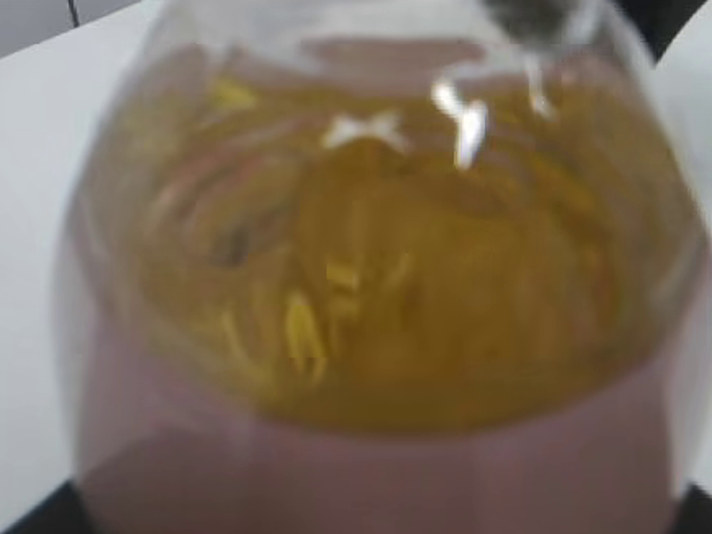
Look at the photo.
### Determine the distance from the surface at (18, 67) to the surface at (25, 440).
about 9.7 in

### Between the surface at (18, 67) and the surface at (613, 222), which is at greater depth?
the surface at (18, 67)

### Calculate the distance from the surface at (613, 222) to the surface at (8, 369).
about 9.2 in

